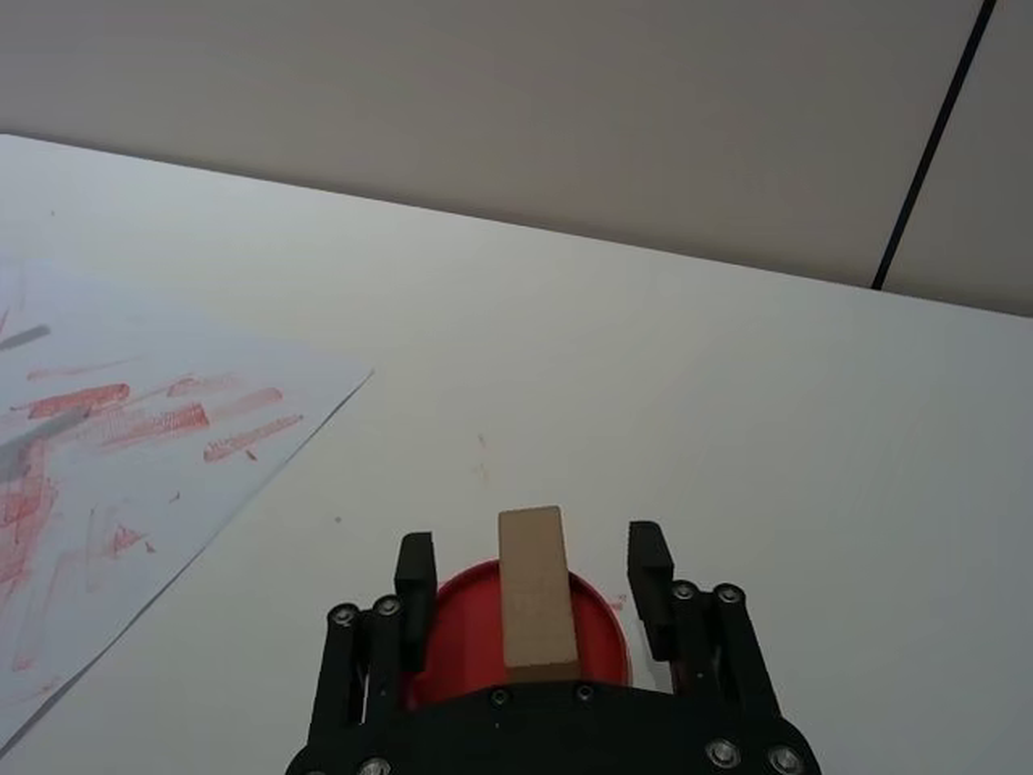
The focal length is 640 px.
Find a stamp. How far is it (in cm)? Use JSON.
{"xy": [535, 590], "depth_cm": 15.2}
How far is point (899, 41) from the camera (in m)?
0.258
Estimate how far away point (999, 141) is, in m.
0.267
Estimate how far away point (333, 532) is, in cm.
23.4
